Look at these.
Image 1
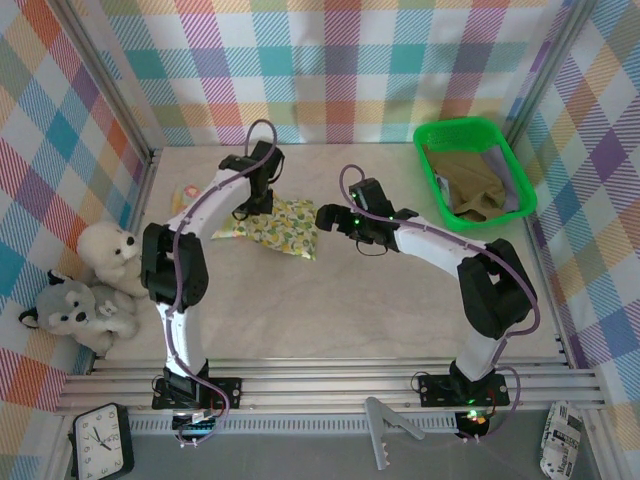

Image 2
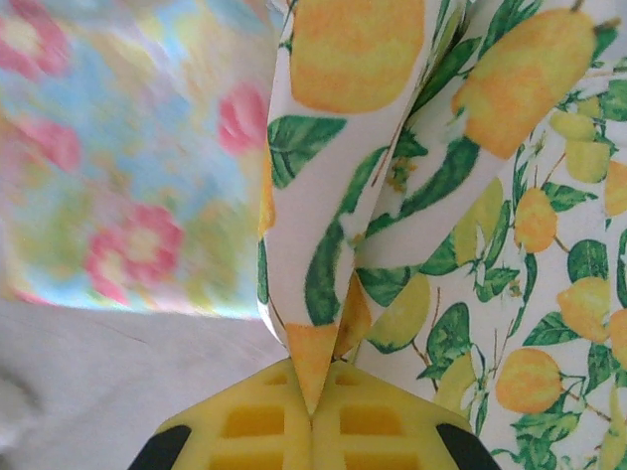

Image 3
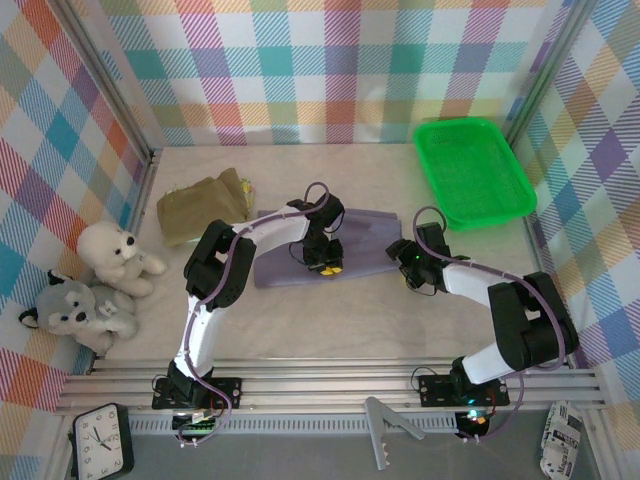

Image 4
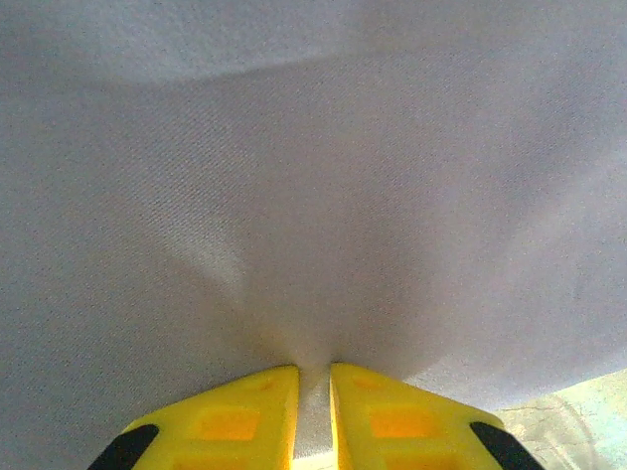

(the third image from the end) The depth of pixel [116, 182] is 213 millimeters.
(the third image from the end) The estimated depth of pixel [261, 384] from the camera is 77 millimeters.
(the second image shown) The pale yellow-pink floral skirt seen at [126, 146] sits 210 millimeters from the camera.
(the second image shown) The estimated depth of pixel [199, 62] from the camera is 180 millimeters.
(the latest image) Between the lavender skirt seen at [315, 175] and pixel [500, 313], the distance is 70 millimeters.
